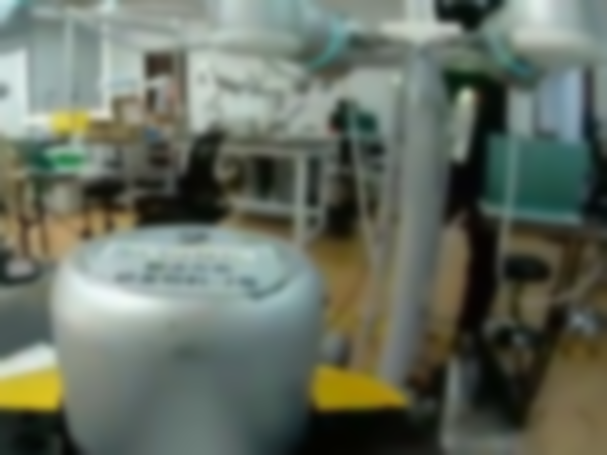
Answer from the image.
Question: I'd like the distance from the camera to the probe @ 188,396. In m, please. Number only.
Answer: 0.06

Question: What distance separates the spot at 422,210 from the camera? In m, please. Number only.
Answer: 0.95

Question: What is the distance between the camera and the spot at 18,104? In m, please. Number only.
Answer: 3.75

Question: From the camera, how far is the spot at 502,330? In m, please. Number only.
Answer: 1.89

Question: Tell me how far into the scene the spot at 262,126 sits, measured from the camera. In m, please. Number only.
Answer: 3.61

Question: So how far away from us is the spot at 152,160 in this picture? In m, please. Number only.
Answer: 4.23

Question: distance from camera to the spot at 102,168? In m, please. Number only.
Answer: 2.03

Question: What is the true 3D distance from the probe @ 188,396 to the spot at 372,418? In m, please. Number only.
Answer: 0.04

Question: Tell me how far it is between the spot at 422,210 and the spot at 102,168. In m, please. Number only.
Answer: 1.73

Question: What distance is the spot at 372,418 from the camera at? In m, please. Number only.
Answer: 0.09

